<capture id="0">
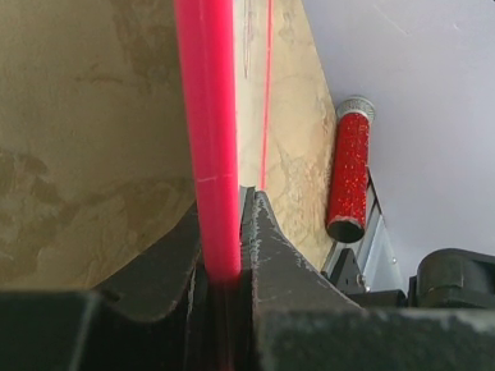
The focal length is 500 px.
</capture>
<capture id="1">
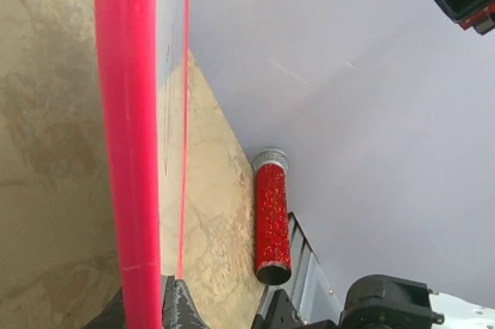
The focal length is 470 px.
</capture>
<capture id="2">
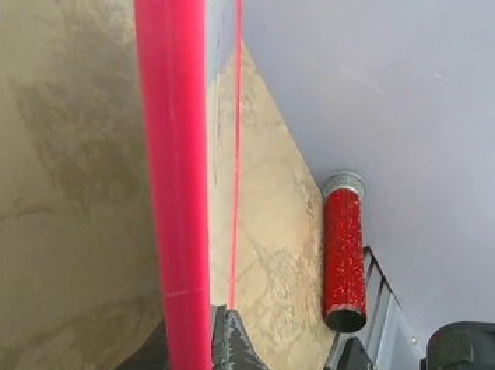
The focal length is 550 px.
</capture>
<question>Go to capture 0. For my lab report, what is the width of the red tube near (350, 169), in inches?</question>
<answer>Looks like 1.7 inches.</answer>
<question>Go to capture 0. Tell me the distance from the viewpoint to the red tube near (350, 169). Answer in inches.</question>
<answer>Approximately 22.5 inches.</answer>
